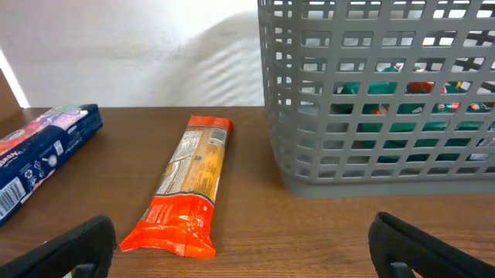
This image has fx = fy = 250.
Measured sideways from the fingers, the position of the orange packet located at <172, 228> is 0.078m to the left.
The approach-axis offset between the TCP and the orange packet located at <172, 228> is 0.125m.
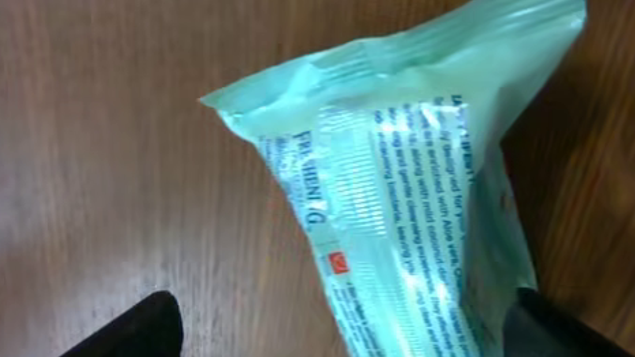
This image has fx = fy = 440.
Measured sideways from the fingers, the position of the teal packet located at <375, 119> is 0.005m to the right.
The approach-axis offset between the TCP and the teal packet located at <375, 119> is 0.011m.
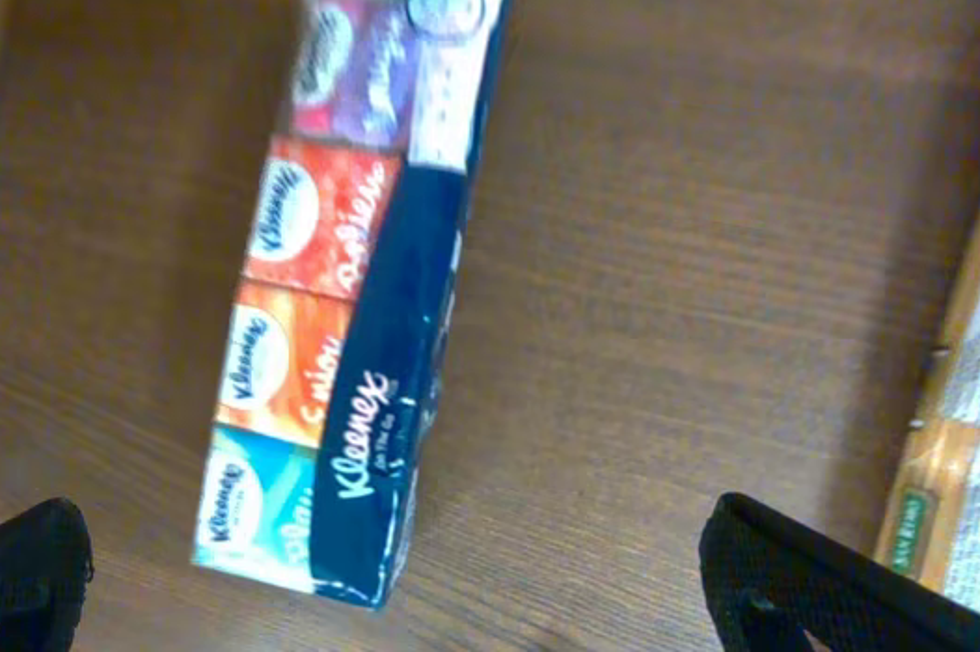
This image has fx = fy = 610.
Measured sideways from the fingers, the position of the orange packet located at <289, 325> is 0.041m to the left.
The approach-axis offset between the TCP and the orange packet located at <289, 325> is 0.120m.
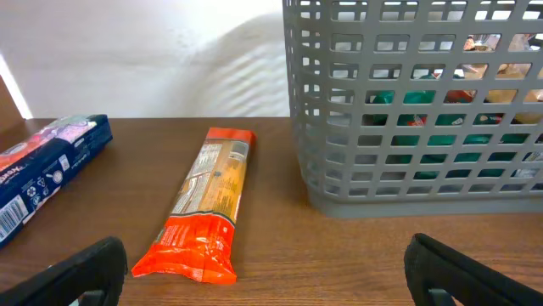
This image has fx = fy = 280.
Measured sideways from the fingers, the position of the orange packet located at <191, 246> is 0.077m to the left.
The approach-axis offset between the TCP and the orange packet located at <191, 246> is 0.128m.
